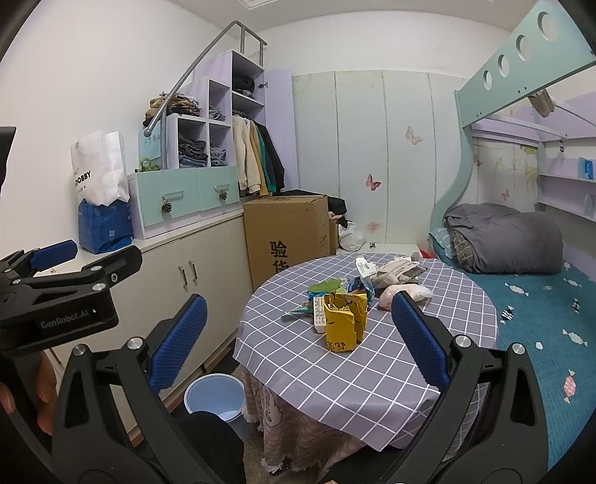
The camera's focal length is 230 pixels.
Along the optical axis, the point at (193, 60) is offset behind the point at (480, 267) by 0.35 m.
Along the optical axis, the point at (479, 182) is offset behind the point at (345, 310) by 1.12 m.
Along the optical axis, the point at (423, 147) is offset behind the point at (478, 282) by 0.63 m.
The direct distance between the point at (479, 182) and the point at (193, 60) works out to 2.52 m.
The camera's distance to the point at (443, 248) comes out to 1.42 m.
